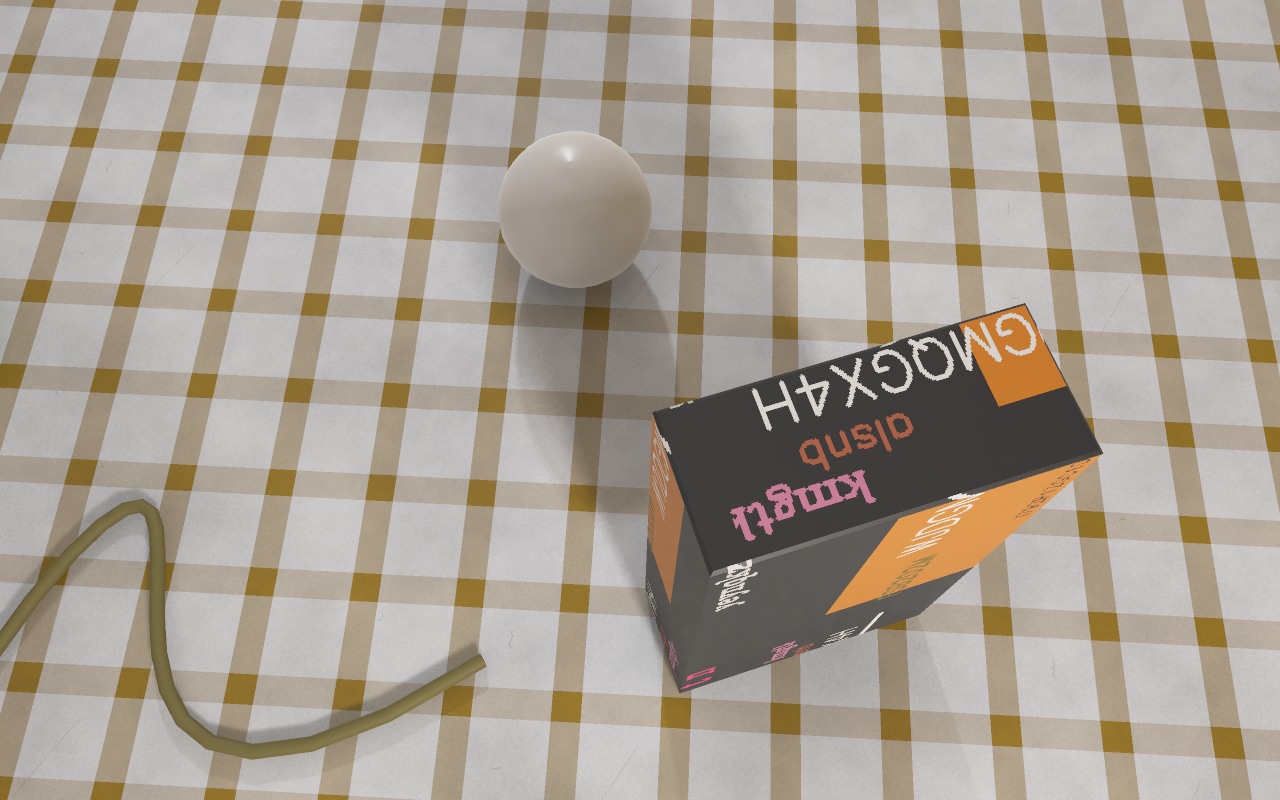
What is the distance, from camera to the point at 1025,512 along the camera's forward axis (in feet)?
0.84

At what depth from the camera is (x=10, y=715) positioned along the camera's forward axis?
0.35 m

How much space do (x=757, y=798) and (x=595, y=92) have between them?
285mm

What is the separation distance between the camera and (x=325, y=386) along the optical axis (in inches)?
15.77

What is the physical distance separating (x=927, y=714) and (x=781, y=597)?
129 millimetres

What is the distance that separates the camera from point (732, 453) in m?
0.22

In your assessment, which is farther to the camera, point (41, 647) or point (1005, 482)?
point (41, 647)

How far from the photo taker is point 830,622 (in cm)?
31.8

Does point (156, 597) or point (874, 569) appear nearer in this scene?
point (874, 569)

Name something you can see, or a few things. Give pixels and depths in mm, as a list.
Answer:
- ball [574,209]: 370 mm

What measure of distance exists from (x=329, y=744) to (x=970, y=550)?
0.690 ft

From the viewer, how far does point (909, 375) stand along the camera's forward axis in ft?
0.75

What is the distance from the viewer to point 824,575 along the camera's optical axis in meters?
0.25

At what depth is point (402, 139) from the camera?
445 millimetres

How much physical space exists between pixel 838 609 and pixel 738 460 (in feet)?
0.32

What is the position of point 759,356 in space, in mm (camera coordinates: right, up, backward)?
(45, 16, -406)

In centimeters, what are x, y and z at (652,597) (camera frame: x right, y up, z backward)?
(0.4, -6.4, -35.2)

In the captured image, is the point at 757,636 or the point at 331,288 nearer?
the point at 757,636
